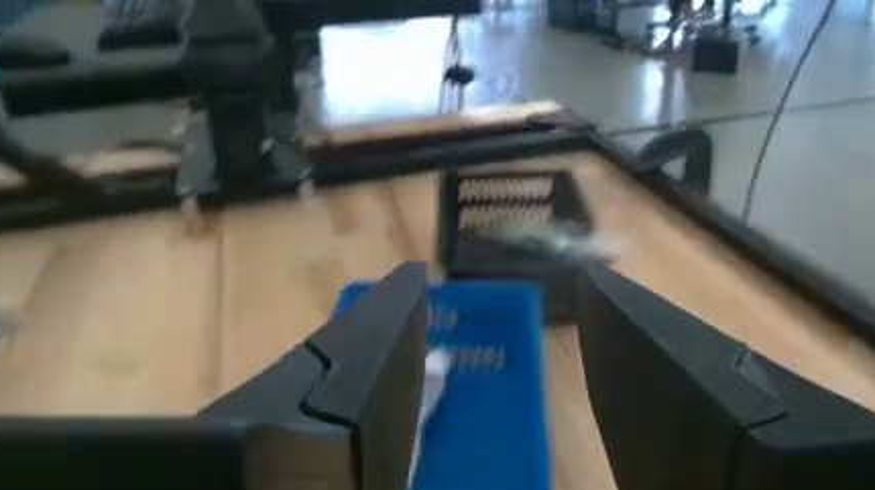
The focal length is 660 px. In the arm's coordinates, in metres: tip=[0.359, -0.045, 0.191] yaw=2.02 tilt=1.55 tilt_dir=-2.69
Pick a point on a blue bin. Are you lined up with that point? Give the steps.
Blue bin: pixel (491, 423)
Where the gripper would land, going straight down: below the picture
Offset right in the picture ~ 0.004 m
Offset up in the picture ~ 0.187 m
Picture right, in the arm's axes = (cos(yaw), sin(yaw)) = (cos(2.02), sin(2.02)) = (-0.434, 0.901)
Picture up, in the arm's axes = (-sin(yaw), cos(yaw)) = (-0.901, -0.434)
Move = offset right * picture right + offset up * picture up = 0.004 * (-0.434, 0.901) + 0.187 * (-0.901, -0.434) = (-0.170, -0.078) m
Goal = tip + move = (0.359, -0.045) + (-0.170, -0.078) = (0.189, -0.123) m
Distance to move = sqrt((-0.170)**2 + (-0.078)**2) = 0.187 m
Lined up (within 0.02 m)? 0.187 >= 0.02, so no
